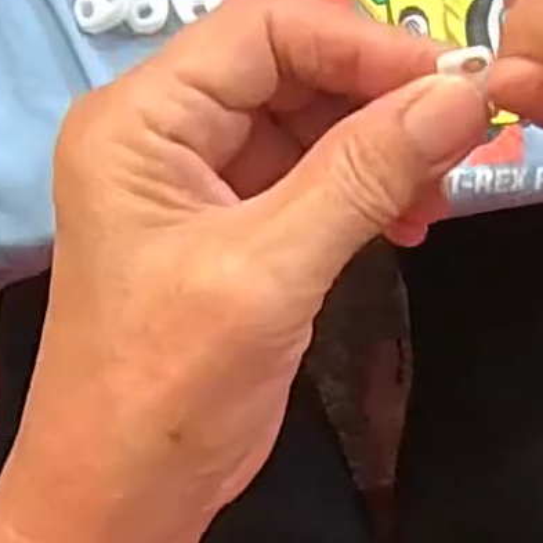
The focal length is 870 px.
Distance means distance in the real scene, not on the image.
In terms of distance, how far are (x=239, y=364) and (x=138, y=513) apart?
37mm

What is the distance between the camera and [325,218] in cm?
16.8

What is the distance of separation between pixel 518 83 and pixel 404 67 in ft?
0.08

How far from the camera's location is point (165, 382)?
0.17m

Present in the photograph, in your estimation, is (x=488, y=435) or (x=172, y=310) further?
(x=488, y=435)

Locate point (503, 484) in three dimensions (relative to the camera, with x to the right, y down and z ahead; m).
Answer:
(0.107, 0.098, 0.407)

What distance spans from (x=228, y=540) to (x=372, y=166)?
0.862ft

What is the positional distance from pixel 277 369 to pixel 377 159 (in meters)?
0.05

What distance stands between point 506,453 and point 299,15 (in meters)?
0.29

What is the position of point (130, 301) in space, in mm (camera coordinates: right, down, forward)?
(-26, 5, 167)

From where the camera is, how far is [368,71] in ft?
0.58

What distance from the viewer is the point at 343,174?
0.17m

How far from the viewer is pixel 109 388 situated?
0.561ft

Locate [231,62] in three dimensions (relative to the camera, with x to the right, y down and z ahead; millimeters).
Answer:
(-8, -43, 175)

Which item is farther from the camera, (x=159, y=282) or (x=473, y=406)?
(x=473, y=406)

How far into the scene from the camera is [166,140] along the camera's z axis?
0.568 ft

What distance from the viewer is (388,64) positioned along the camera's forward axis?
6.90 inches

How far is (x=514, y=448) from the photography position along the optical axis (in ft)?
1.34

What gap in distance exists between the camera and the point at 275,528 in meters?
0.40

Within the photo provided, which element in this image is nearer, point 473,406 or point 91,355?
point 91,355

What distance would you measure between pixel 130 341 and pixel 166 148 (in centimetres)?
3.8
